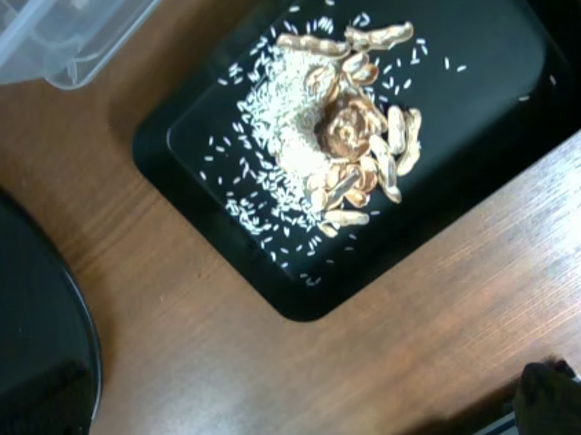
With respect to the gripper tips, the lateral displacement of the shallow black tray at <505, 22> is 0.130 m right.
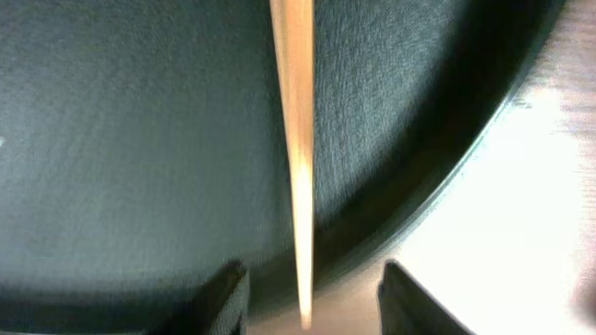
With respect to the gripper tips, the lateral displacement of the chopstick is 0.007 m left.
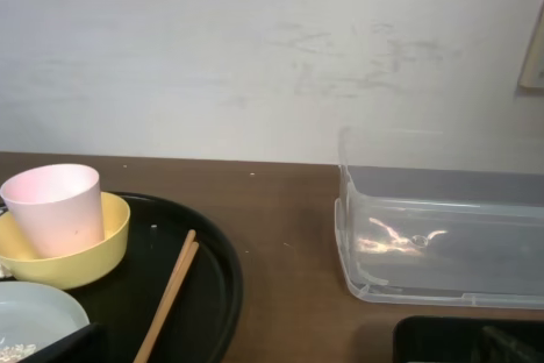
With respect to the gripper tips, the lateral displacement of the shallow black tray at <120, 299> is 0.153 m left.
